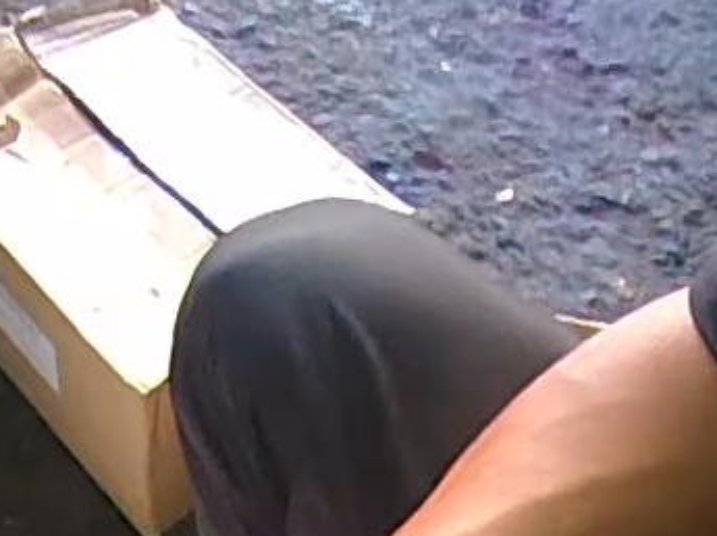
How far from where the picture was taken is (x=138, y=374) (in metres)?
0.69

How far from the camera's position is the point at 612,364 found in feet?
1.17

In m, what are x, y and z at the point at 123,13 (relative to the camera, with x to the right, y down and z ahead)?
(-0.184, -0.200, 0.898)

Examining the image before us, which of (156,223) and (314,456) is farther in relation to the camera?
(156,223)

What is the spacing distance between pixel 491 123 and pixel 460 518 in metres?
0.86

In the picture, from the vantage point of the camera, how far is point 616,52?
4.061 ft

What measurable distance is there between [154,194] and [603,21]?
668 millimetres

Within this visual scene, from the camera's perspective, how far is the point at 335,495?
1.225 feet

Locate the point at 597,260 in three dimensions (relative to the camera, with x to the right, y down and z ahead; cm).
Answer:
(21.4, -0.7, 105.2)

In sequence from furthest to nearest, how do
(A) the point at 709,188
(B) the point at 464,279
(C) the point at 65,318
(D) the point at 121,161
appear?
(A) the point at 709,188 > (D) the point at 121,161 > (C) the point at 65,318 > (B) the point at 464,279

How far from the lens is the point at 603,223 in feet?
3.53

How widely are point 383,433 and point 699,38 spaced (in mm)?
987

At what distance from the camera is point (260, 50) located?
116.9 cm

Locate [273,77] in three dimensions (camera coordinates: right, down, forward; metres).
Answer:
(-0.085, -0.190, 1.151)

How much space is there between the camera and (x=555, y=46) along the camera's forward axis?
48.70 inches

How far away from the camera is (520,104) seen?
3.914 feet

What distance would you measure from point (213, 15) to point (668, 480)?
0.94m

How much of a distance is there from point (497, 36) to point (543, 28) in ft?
0.17

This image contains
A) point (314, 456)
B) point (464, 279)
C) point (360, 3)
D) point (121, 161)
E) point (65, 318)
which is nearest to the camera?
point (314, 456)

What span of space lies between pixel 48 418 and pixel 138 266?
0.17m

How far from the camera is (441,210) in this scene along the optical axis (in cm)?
107.7

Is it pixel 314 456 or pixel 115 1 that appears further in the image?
pixel 115 1

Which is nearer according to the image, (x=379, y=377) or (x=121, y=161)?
(x=379, y=377)
